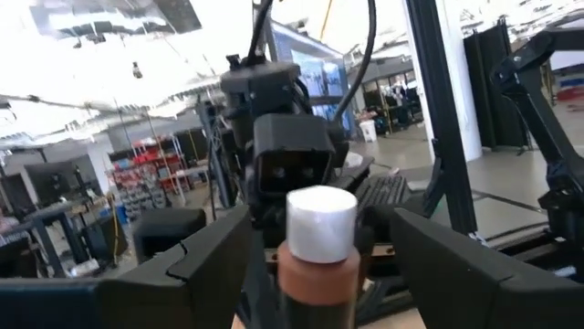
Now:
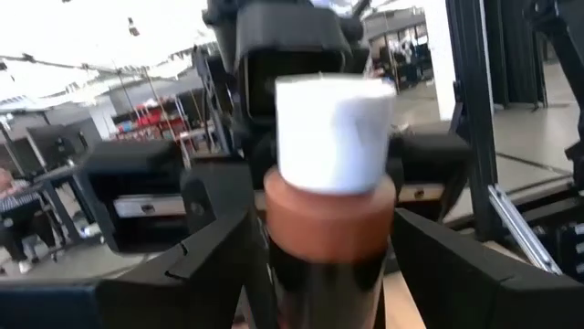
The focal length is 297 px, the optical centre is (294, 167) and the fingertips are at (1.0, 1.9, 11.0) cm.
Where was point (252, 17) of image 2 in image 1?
[265, 128]
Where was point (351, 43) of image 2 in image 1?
[338, 141]
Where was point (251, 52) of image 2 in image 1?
[265, 153]
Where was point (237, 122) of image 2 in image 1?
[251, 195]
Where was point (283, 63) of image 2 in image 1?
[287, 157]
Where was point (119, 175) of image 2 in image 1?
[163, 239]
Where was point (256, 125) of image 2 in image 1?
[265, 197]
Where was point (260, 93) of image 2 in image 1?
[269, 176]
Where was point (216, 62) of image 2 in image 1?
[228, 135]
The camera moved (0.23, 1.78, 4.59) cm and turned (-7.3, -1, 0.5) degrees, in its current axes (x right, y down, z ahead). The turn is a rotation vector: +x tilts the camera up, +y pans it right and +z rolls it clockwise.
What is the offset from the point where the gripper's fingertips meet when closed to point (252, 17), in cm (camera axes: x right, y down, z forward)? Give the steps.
In image 1: (265, 128)
Lens distortion: small
Without the rotation = (265, 128) rotated by (7.3, 1, -0.5) degrees = (269, 89)
Parallax in y = 89 − 17 = 72 px
Pixels from centre = 89 − 167 = -78 px
Depth = (focal length × move down − pixels from centre × move ahead) ÷ parallax = (297 × 1.78 − (-78) × 4.59) ÷ 72 = (528.66 − (-358.02)) ÷ 72 = 886.68 ÷ 72 = 12.3 cm
Right of the camera = (x − centre x) × depth ÷ focal length = (252 − 294) × 12.3 ÷ 297 = -1.7 cm
Down from the camera = (y − centre y) × depth ÷ focal length = (17 − 167) × 12.3 ÷ 297 = -6.2 cm
Offset = (right, down, depth) − fingertips = (-1.7, -6.2, 12.3) − (1.0, 1.9, 11.0) = (-2.7, -8.1, 1.3) cm
If I closed now, would that point be between the fingertips? no
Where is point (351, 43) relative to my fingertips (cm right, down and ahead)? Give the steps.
In image 1: (338, 141)
Lens distortion: small
Without the rotation = (338, 141) rotated by (7.3, 1, -0.5) degrees = (344, 102)
Parallax in y = 102 − 43 = 59 px
Pixels from centre = 102 − 167 = -65 px
Depth = (focal length × move down − pixels from centre × move ahead) ÷ parallax = (297 × 1.78 − (-65) × 4.59) ÷ 59 = (528.66 − (-298.35)) ÷ 59 = 827.01 ÷ 59 = 14.0 cm
Right of the camera = (x − centre x) × depth ÷ focal length = (351 − 294) × 14.0 ÷ 297 = 2.7 cm
Down from the camera = (y − centre y) × depth ÷ focal length = (43 − 167) × 14.0 ÷ 297 = -5.8 cm
Offset = (right, down, depth) − fingertips = (2.7, -5.8, 14.0) − (1.0, 1.9, 11.0) = (1.7, -7.7, 3.0) cm
If I closed now, would that point be between the fingertips? no
